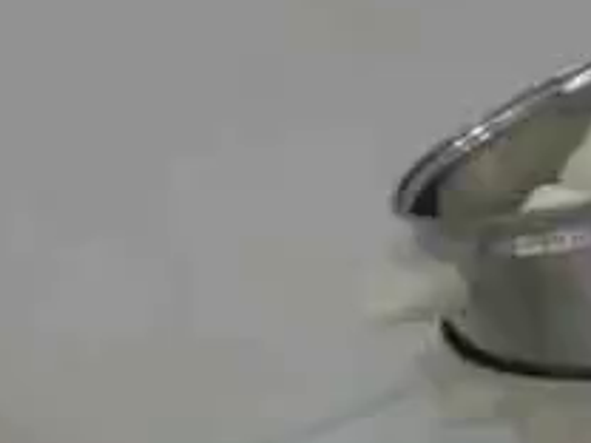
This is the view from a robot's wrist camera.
Prompt: Quick sanity check: the spot at pixel [169, 316] more than 1.1 m out from the camera? Answer yes or no.
Response: no

Prompt: How far back from the lens is the spot at pixel [407, 413]?
Response: ~0.767 m

Prompt: For this image, determine the depth of the spot at pixel [433, 265].
Response: ~0.428 m

Prompt: Find the distance between the spot at pixel [4, 75] and the camera.
Response: ~0.737 m

Prompt: Estimate depth: the spot at pixel [132, 418].
Response: ~0.801 m

Prompt: Along the viewing direction, how far away is the spot at pixel [308, 259]?
Response: ~0.776 m

